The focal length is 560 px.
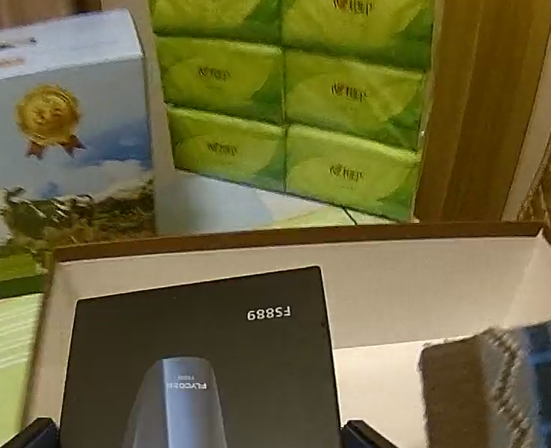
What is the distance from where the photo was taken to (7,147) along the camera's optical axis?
0.36 meters

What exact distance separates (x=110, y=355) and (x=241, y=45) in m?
0.40

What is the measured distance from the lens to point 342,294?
38.0cm

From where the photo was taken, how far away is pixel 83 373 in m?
0.14

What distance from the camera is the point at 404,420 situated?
36.9 cm

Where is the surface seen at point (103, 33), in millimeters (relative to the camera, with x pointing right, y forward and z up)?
(-126, 394, 148)

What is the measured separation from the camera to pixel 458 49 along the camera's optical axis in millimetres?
720

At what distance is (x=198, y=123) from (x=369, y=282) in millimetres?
274

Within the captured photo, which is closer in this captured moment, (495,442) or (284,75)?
(495,442)

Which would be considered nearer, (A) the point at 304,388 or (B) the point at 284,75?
(A) the point at 304,388

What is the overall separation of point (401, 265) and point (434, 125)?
45.7 cm

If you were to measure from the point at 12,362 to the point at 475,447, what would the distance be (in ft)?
1.13

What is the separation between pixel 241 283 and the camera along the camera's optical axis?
16.2 cm

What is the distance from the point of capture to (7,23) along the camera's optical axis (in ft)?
3.67

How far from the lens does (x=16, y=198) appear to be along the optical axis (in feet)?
1.28

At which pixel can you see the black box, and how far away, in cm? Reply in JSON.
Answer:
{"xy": [204, 417], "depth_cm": 12.4}

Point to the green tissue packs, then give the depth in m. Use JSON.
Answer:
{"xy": [291, 72], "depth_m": 0.497}

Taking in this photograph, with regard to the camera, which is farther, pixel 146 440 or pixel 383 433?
pixel 383 433

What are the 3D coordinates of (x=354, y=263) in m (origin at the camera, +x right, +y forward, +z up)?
(0.052, 0.366, -0.025)
